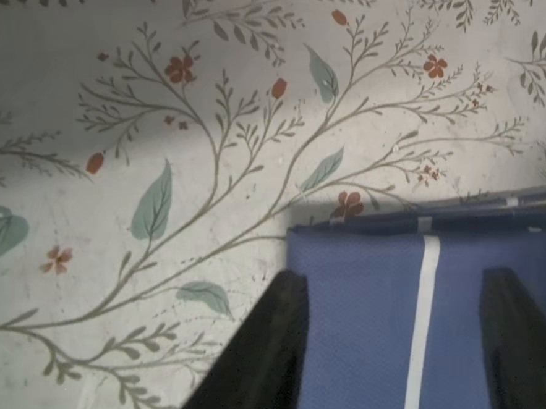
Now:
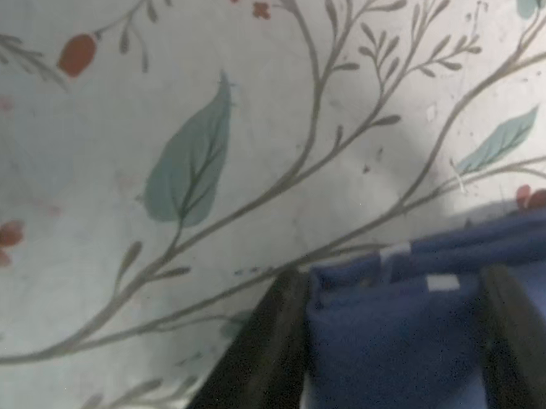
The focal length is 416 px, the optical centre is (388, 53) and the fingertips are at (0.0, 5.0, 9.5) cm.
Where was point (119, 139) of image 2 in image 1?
[116, 200]
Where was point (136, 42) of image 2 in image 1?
[122, 152]
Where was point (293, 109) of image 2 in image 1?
[204, 171]
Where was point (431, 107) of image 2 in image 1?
[280, 157]
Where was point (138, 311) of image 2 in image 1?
[131, 288]
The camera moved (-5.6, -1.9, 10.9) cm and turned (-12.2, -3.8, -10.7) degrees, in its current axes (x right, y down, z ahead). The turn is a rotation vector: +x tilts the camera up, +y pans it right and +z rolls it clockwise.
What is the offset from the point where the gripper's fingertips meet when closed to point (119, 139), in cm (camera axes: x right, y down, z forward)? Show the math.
Match in image 1: (116, 200)
Lens distortion: small, but non-square pixels can throw off triangulation
Depth ≈ 8.8 cm
Right of the camera = (x − centre x) × depth / focal length = (119 − 388) × 8.8 / 416 = -5.7 cm
Down from the camera = (y − centre y) × depth / focal length = (139 − 53) × 8.8 / 416 = 1.8 cm
From the fingertips = (right, down, depth) − fingertips = (-5.7, 1.8, 8.8) − (0.0, 5.0, 9.5) = (-5.7, -3.2, -0.7) cm
Is that point where the fingertips would close? no
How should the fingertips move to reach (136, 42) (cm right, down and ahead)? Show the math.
Match in image 1: (122, 152)
Lens distortion: small, but non-square pixels can throw off triangulation
Depth ≈ 8.8 cm
Right of the camera = (x − centre x) × depth / focal length = (136 − 388) × 8.8 / 416 = -5.3 cm
Down from the camera = (y − centre y) × depth / focal length = (42 − 53) × 8.8 / 416 = -0.2 cm
From the fingertips = (right, down, depth) − fingertips = (-5.3, -0.2, 8.8) − (0.0, 5.0, 9.5) = (-5.3, -5.2, -0.7) cm
Is that point where the fingertips would close? no
